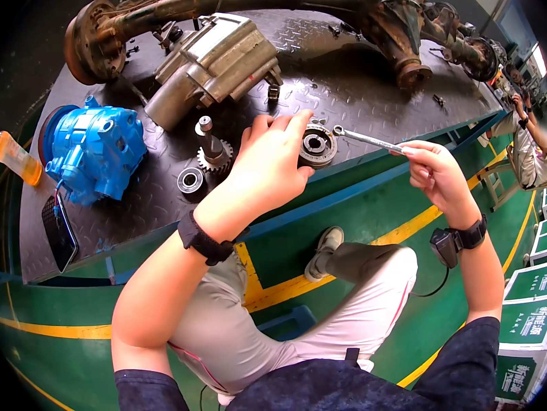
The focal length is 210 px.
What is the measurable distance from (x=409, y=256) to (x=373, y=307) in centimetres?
16.3

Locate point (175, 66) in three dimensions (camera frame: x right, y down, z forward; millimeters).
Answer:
(-153, -206, 241)

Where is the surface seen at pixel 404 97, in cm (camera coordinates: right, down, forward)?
(32.3, -26.5, 39.5)

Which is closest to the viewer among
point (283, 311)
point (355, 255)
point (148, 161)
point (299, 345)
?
point (148, 161)

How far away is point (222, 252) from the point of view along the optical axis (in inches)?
8.18

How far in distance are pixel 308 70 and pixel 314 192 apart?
560mm

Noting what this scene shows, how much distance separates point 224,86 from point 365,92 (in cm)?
32.5

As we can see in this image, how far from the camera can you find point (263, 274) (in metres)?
0.914

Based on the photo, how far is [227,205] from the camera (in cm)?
19.5

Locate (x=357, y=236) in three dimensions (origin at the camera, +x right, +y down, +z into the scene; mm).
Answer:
(420, 160, 998)

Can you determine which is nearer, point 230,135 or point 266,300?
point 230,135

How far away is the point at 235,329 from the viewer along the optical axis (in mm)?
265

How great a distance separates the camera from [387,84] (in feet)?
1.348

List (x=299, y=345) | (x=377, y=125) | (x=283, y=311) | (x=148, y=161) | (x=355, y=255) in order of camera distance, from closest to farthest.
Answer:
(x=148, y=161)
(x=377, y=125)
(x=299, y=345)
(x=355, y=255)
(x=283, y=311)

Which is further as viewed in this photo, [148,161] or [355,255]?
[355,255]

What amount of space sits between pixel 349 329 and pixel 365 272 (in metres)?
0.174

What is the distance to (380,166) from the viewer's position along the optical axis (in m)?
1.114

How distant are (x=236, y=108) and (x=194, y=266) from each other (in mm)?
263

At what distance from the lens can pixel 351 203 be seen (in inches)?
41.62

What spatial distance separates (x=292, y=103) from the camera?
0.346 metres

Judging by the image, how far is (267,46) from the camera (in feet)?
0.645

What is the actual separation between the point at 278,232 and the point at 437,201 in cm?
76.6
